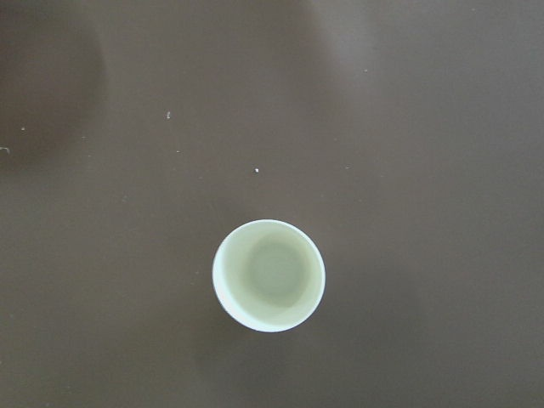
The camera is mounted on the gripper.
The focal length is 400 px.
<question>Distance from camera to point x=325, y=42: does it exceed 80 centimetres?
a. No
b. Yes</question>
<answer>a.</answer>
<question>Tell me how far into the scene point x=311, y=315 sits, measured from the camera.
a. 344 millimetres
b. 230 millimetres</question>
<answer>a.</answer>
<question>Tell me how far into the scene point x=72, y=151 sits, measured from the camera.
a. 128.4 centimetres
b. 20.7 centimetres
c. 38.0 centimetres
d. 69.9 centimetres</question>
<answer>c.</answer>
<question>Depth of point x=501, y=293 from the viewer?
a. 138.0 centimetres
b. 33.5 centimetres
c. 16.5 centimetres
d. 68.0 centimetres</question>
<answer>b.</answer>
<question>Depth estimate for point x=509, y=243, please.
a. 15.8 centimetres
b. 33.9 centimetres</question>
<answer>b.</answer>
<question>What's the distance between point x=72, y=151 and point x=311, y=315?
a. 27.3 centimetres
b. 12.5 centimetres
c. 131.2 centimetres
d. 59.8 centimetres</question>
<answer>a.</answer>
